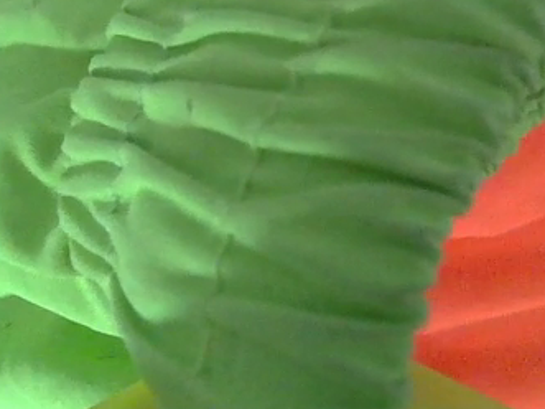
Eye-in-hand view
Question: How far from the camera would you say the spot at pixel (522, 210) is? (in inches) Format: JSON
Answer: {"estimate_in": 10.5}

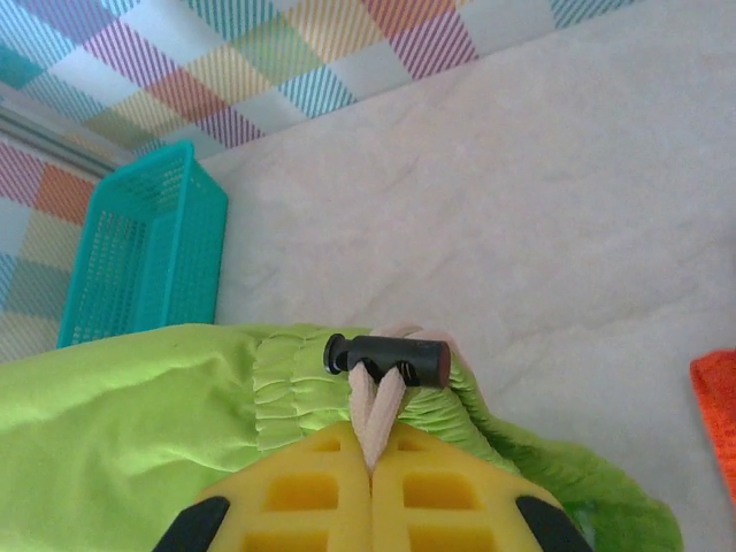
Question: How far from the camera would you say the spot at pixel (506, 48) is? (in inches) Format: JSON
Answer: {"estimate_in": 20.8}

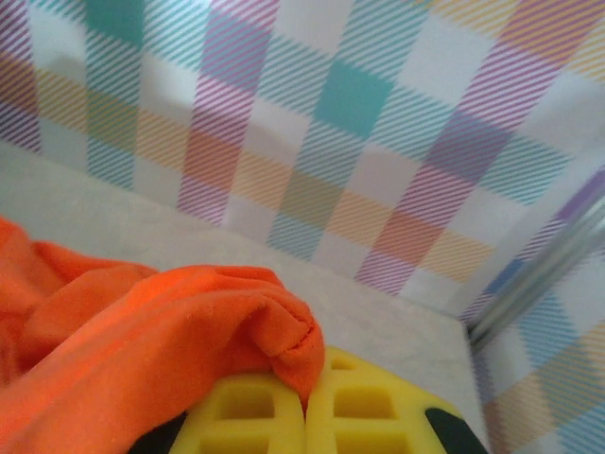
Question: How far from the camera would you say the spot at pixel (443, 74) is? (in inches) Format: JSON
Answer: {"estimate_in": 18.6}

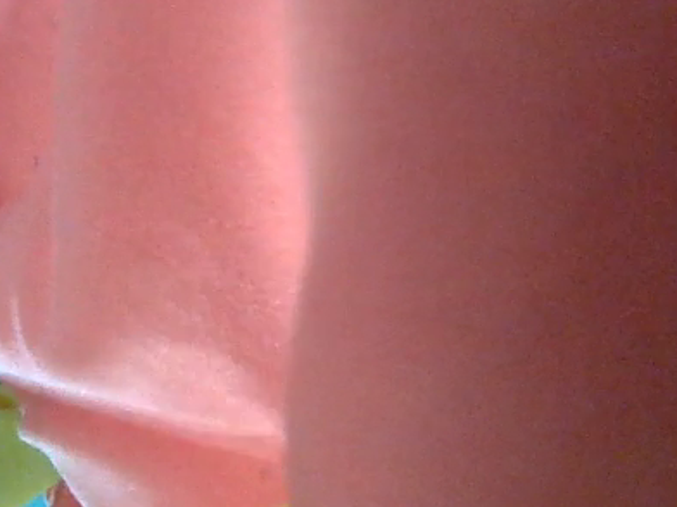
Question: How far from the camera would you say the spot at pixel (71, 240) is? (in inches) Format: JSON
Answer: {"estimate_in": 5.1}

